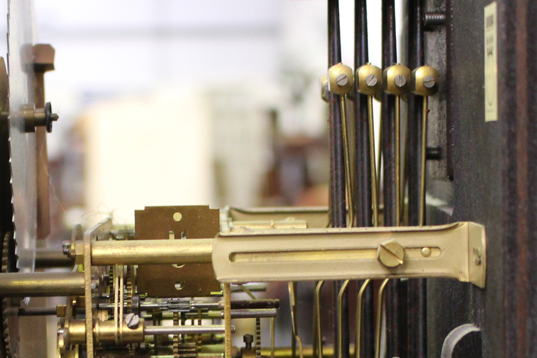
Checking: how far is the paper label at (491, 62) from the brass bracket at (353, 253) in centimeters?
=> roughly 9.5 cm
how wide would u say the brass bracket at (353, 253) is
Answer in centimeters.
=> roughly 2.0 cm
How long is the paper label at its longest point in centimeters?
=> roughly 4.7 cm
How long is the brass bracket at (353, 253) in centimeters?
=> roughly 11.3 cm
